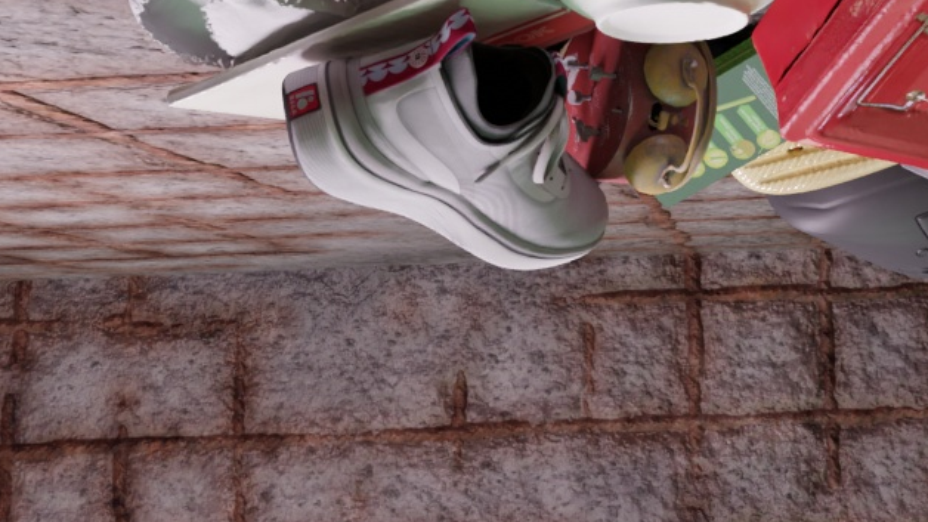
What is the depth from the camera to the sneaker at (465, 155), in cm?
79.2
